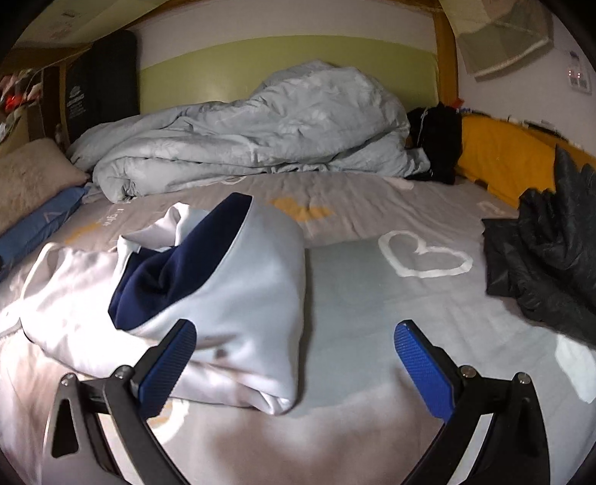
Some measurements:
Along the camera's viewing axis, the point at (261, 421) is 5 in out.
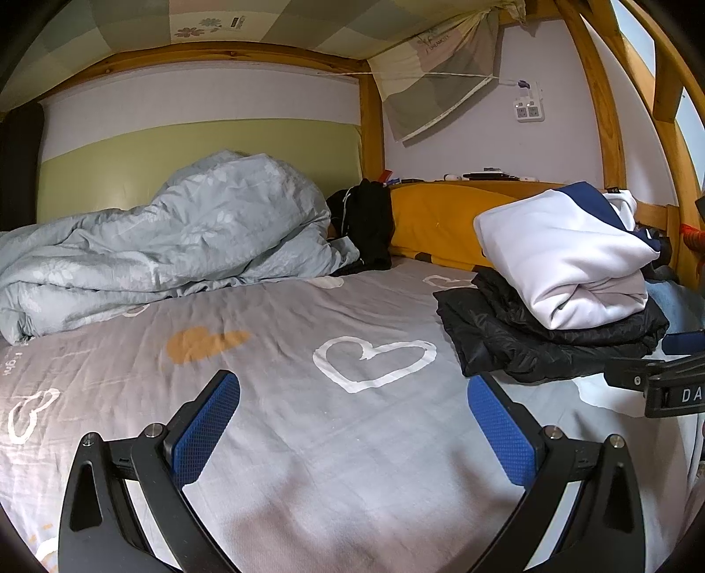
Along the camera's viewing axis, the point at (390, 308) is 17 in out.
